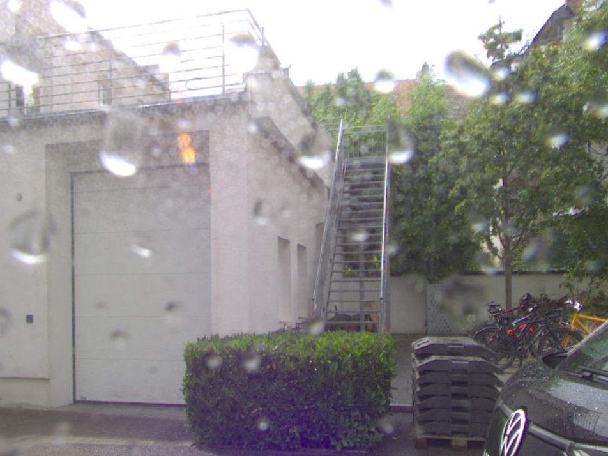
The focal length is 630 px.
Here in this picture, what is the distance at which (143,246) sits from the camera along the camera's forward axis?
9.10 meters

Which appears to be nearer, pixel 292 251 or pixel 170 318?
pixel 170 318

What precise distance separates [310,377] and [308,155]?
6173mm

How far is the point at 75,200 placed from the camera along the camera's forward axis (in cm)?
928

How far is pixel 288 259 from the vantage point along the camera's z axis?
1095 centimetres

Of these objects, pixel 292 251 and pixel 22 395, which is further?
pixel 292 251

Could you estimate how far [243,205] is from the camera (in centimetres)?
814

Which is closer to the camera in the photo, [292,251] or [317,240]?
[292,251]

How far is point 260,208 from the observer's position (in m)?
8.74

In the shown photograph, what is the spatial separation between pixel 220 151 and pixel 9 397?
456 cm

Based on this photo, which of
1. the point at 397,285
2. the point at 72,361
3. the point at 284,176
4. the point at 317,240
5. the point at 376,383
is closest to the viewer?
the point at 376,383

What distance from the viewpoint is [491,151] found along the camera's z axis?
13.3 m

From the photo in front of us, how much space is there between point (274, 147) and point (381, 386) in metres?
4.65

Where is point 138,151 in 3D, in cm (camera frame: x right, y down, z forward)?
(-243, -109, 913)

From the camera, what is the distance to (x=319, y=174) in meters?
12.6

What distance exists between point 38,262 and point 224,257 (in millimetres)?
2767

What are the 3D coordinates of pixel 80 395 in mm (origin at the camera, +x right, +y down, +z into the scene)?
(-3383, 2420, 9046)

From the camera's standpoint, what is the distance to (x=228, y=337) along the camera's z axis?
7.09 meters

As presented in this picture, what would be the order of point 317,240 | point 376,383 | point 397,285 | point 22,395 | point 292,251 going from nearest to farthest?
point 376,383, point 22,395, point 292,251, point 317,240, point 397,285

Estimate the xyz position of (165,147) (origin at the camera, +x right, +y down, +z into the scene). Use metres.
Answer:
(-2.02, -1.12, 9.06)

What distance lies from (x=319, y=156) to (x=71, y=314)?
5814 millimetres

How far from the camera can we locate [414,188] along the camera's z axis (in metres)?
18.8

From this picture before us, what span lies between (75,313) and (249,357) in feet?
14.2
